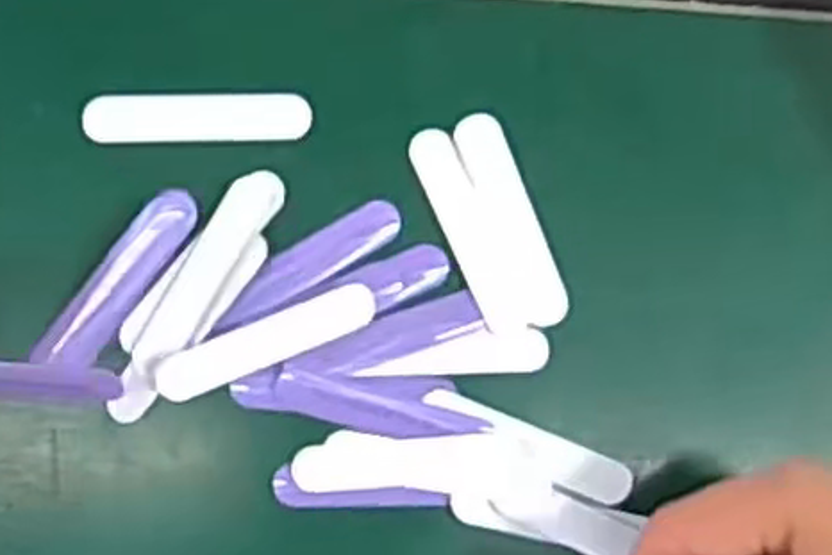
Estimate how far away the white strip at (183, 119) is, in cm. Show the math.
Opposite edges: (80, 120), (313, 117)
Real span ≈ 5.3 cm
Span in pixels = √((313 - 80)² + (120 - 117)²) = 233 px
Focal length ≈ 1210 px
Distance = focal length · real span / span in pixels = 1210 · 5.3 / 233 = 27.5 cm
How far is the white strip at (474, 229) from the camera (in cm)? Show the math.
Opposite edges: (422, 130), (515, 328)
Real span ≈ 5.0 cm
Span in pixels = √((515 - 422)² + (328 - 130)²) = 219 px
Distance = focal length · real span / span in pixels = 1210 · 5.0 / 219 = 27.6 cm
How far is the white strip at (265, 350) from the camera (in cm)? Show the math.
Opposite edges: (154, 389), (375, 298)
Real span ≈ 5.3 cm
Span in pixels = √((375 - 154)² + (389 - 298)²) = 239 px
Distance = focal length · real span / span in pixels = 1210 · 5.3 / 239 = 26.8 cm
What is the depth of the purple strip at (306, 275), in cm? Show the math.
Opposite edges: (212, 326), (400, 217)
Real span ≈ 4.9 cm
Span in pixels = √((400 - 212)² + (326 - 217)²) = 217 px
Distance = focal length · real span / span in pixels = 1210 · 4.9 / 217 = 27.3 cm
